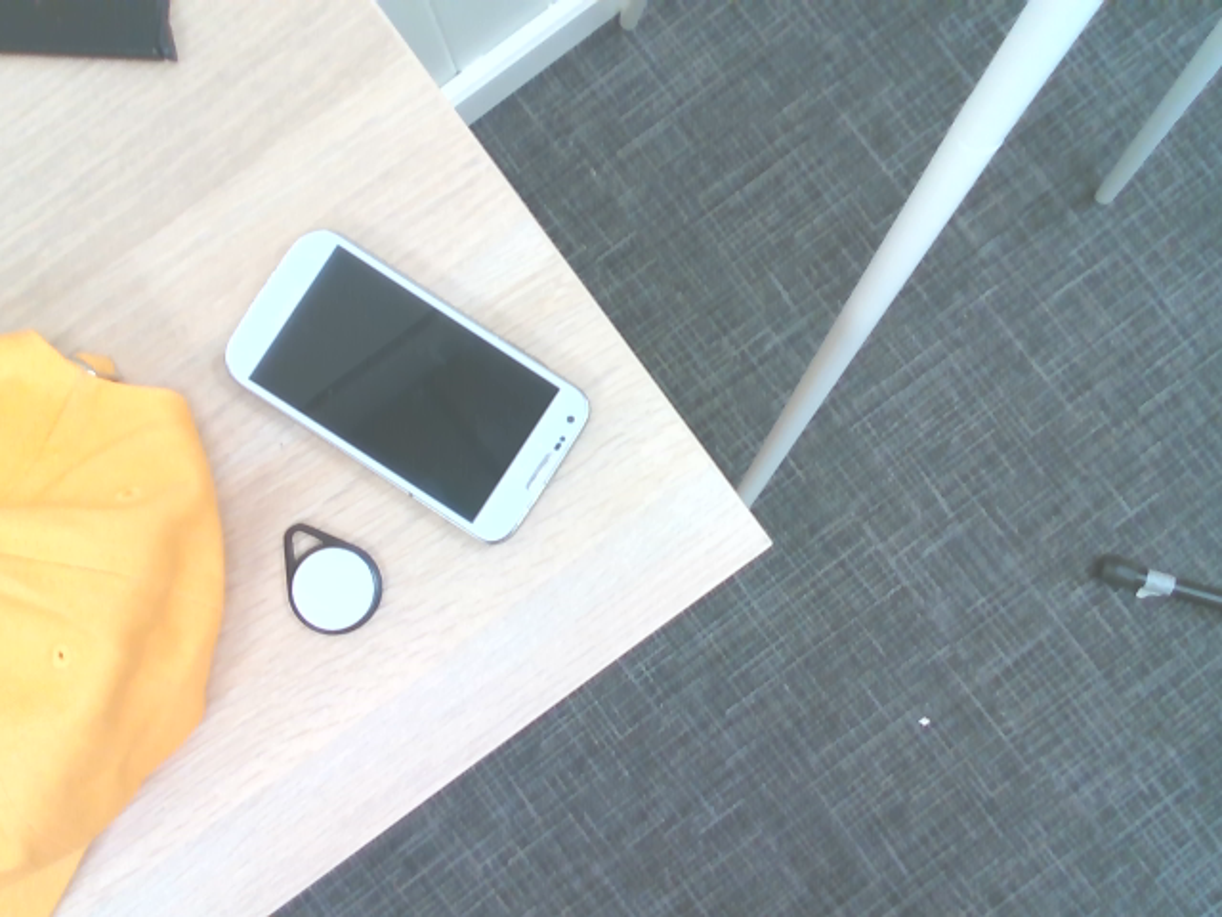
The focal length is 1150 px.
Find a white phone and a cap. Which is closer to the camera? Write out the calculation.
White phone: at (405, 381), depth: about 46.9 cm
Cap: at (98, 631), depth: about 40.1 cm
Depths: 40.1 < 46.9
Answer: cap
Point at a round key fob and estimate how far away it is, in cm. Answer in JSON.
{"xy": [335, 579], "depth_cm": 46.9}
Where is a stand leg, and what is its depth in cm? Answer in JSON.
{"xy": [896, 258], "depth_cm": 56.6}
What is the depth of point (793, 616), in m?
1.208
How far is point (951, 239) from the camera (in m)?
1.236
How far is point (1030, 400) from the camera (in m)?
1.227
